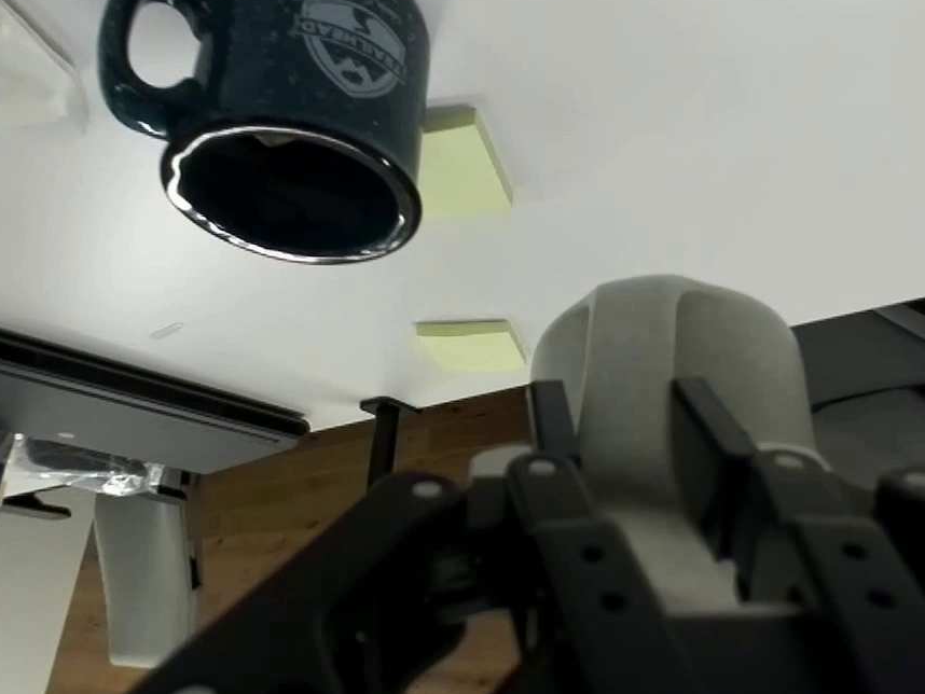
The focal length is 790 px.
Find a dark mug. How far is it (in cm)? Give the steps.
Location: (304, 61)
Endpoints: (102, 94), (424, 109)
Apparent size = √((424 − 102)² + (109 − 94)²) = 322 px
True size ≈ 11.9 cm
Depth = focal length × true size ÷ apparent size = 790 × 11.9 ÷ 322 = 29.2 cm
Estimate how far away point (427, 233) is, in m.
0.514
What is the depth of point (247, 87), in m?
0.278
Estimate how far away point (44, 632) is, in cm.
351.3
